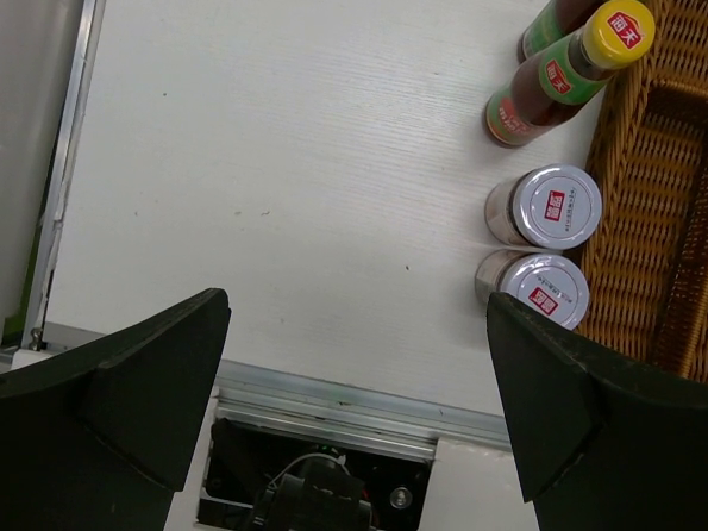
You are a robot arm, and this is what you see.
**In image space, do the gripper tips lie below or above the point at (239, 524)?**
above

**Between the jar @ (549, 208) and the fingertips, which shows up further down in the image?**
the fingertips

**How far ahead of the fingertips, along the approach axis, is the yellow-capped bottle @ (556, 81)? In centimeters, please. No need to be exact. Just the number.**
17

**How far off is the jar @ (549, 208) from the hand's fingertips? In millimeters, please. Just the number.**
227

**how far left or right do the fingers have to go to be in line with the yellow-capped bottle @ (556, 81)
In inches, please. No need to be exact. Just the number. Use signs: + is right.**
5

